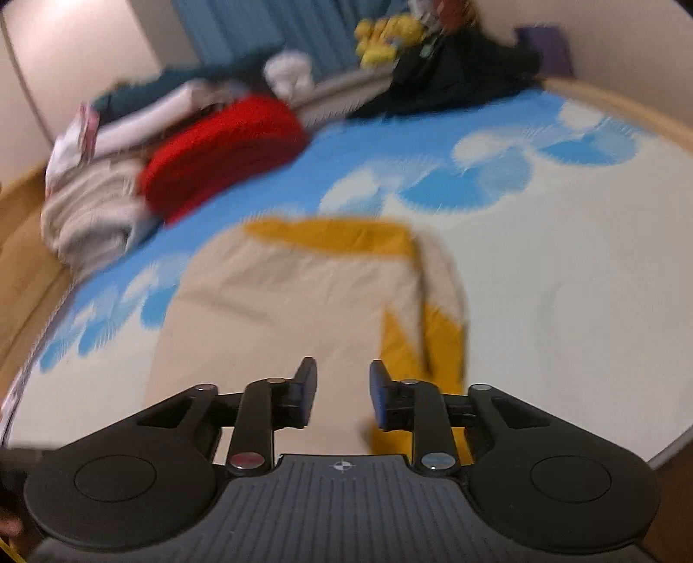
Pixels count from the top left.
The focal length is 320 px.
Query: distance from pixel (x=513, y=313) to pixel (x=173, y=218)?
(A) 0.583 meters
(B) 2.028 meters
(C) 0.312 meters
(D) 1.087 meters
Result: D
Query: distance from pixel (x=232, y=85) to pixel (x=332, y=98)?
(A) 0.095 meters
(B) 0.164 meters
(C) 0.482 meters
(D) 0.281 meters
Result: C
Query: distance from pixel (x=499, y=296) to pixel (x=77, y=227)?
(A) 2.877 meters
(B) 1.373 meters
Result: B
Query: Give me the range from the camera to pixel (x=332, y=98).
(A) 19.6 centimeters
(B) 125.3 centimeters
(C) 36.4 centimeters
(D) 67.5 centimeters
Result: B
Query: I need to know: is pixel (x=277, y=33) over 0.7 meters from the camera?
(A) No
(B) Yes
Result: B
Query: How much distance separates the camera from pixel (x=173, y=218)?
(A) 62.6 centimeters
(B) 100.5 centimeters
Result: B
